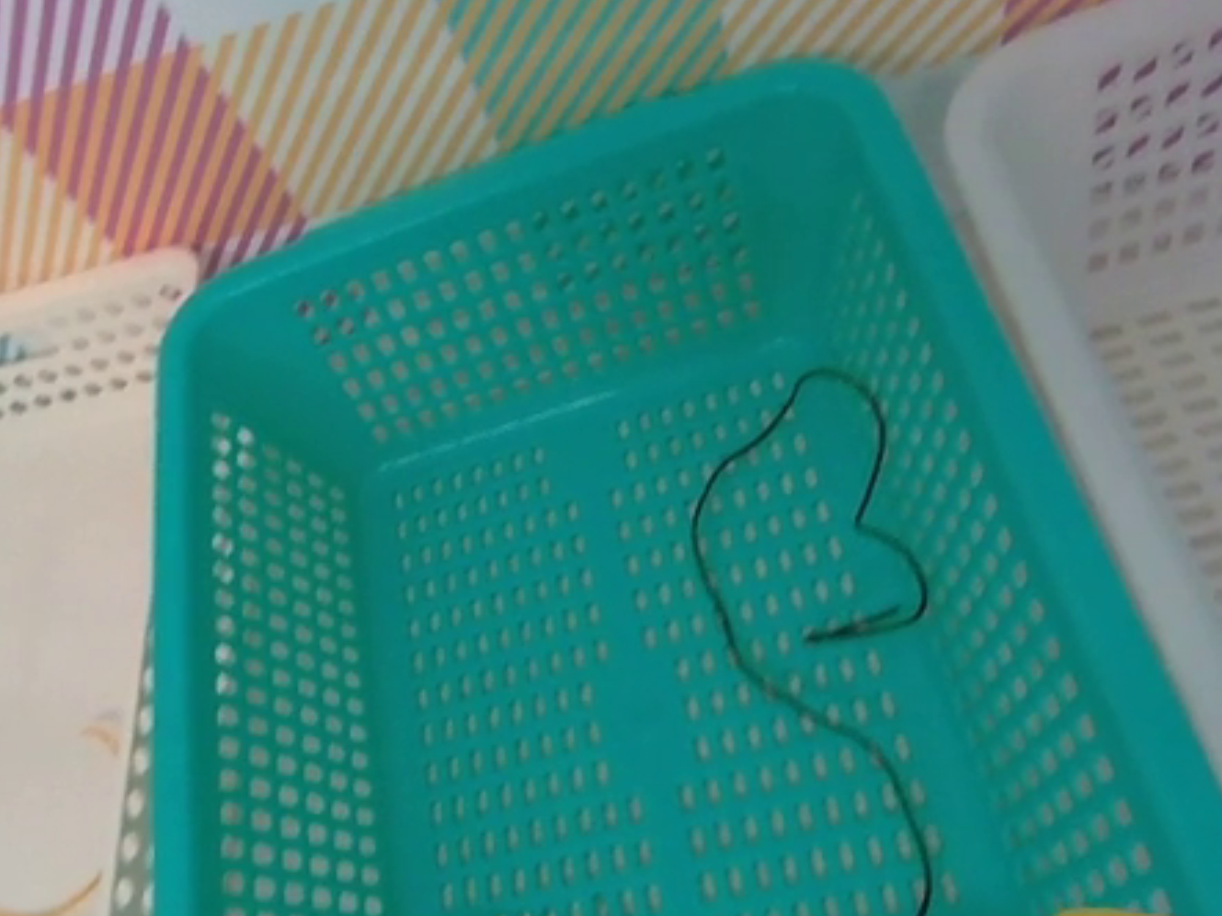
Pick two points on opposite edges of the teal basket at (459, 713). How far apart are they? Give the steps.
Actual size ≈ 27.1 cm
Edge pixels: (158, 642), (1148, 642)
Size in the image = 1148 - 158 = 990 px
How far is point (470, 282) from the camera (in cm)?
40.4
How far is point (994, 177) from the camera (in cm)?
31.4
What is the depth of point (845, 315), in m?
0.384
